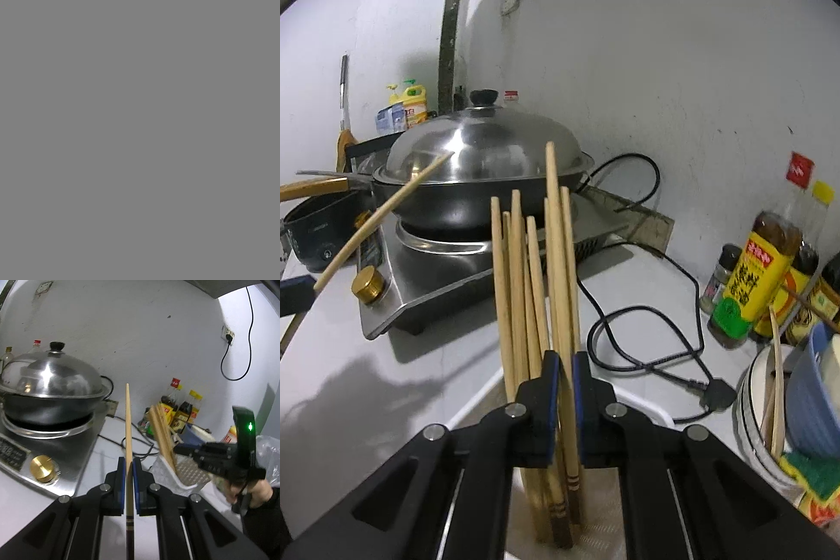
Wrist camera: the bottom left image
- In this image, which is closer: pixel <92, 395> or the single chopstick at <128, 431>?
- The single chopstick at <128, 431> is nearer the lens.
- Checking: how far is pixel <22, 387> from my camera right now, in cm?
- Close to 15.9 centimeters.
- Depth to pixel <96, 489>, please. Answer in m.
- The camera is 0.073 meters from pixel <96, 489>.
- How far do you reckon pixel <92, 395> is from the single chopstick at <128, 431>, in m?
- My estimate is 0.147 meters.
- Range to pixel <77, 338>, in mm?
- Pixel <77, 338> sits about 453 millimeters away.
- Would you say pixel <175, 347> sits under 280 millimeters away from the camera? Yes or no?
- No
